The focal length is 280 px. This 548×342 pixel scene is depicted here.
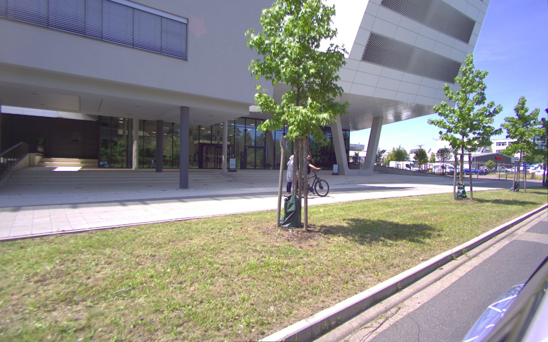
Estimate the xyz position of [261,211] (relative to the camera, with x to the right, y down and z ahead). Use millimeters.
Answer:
(-246, 1186, 7889)

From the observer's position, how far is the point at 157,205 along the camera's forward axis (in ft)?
28.4

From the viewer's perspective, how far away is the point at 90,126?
28.6 metres

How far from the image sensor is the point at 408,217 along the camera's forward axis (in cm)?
735

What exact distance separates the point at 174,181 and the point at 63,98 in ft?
24.2

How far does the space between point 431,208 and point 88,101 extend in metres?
15.6

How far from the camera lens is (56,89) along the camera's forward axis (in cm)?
1187

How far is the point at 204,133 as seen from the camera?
247 ft

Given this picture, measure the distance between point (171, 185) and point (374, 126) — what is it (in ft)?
84.7

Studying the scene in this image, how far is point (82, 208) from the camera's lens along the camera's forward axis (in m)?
7.63

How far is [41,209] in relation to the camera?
7.28 meters

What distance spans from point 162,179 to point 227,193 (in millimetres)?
8382

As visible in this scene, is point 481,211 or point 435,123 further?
point 435,123

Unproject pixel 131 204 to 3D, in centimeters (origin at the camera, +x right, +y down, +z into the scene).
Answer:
(-420, 108, 857)

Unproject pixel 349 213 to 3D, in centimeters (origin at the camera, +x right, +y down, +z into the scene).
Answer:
(215, 119, 767)

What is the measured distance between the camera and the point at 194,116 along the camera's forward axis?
58.6ft

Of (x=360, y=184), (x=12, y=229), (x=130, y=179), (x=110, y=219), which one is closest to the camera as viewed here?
(x=12, y=229)

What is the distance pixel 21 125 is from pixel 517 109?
38207 mm

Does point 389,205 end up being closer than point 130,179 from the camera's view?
Yes

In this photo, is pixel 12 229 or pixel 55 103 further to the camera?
pixel 55 103

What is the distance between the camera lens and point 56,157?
27.1m

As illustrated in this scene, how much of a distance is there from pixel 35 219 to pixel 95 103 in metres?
10.1

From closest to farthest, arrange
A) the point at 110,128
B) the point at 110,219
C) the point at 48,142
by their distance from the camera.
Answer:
the point at 110,219 → the point at 48,142 → the point at 110,128
